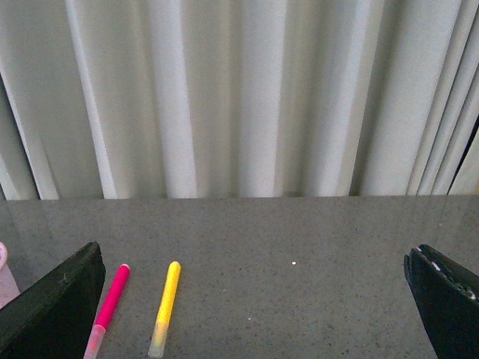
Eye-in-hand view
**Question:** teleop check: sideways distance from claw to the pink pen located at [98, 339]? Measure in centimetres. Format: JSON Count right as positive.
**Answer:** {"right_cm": -14.1}

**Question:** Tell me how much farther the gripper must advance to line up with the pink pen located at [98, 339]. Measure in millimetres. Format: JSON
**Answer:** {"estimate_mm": 181}

